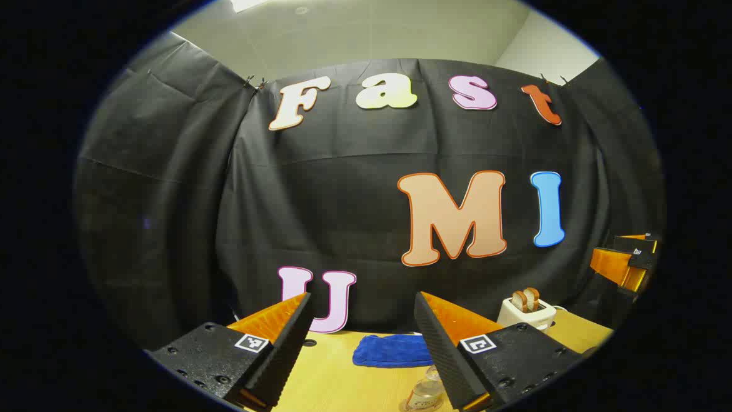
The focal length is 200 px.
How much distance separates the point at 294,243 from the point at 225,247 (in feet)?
0.998

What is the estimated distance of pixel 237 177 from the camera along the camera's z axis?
2.197 feet

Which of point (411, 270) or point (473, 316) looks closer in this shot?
point (473, 316)

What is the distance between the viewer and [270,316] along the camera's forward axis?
9.6 cm

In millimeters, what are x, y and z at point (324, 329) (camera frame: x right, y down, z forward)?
(-138, 467, 537)

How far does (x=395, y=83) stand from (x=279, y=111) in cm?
54.0

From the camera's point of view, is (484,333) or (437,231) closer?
(484,333)

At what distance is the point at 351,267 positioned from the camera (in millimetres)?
594

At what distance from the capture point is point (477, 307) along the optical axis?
519 millimetres

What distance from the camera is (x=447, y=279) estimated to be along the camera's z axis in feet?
1.831

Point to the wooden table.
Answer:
(329, 385)

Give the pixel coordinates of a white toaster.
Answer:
(527, 310)

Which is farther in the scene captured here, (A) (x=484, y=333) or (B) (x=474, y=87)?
(B) (x=474, y=87)

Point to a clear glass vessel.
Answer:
(426, 395)

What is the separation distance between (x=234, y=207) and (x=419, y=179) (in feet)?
2.193

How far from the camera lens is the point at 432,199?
572 mm

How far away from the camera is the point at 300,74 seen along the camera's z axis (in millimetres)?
811

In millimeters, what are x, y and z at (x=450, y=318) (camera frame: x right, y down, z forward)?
(51, 77, 95)

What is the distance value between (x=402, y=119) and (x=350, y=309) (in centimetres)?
76.8

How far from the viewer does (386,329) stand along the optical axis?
22.38 inches

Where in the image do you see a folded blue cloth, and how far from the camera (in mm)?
(391, 351), 406 mm
